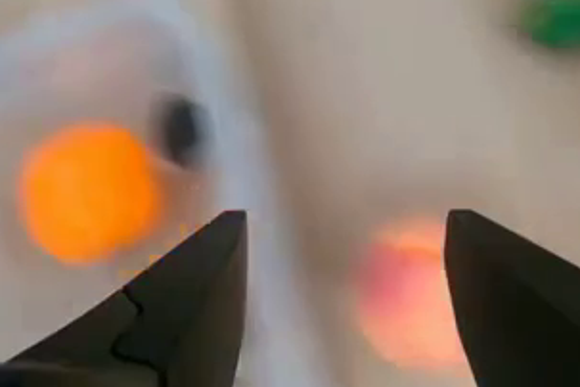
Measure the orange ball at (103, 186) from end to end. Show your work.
Actual span ≈ 5.2 cm
Edge pixels: (22, 214), (154, 169)
Apparent span = √((154 - 22)² + (214 - 169)²) = 139 px
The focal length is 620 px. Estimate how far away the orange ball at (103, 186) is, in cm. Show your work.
Depth = focal length · actual span / apparent span = 620 · 5.2 / 139 = 23.2 cm
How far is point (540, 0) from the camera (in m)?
0.21
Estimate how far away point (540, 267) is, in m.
0.08
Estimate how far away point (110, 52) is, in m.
0.29
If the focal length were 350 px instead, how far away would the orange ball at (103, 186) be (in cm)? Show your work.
Depth = focal length · actual span / apparent span = 350 · 5.2 / 139 = 13.1 cm
